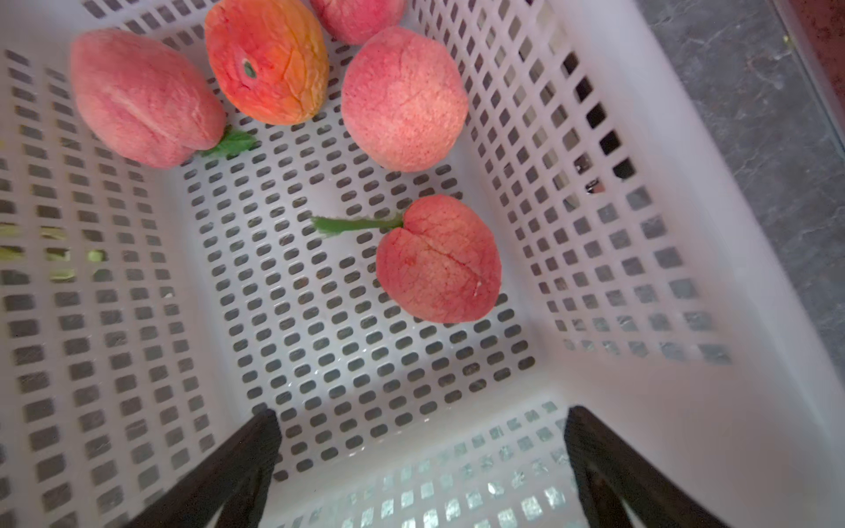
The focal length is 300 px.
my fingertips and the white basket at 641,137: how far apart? Approximately 11.2 cm.
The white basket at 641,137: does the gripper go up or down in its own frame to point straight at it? Up.
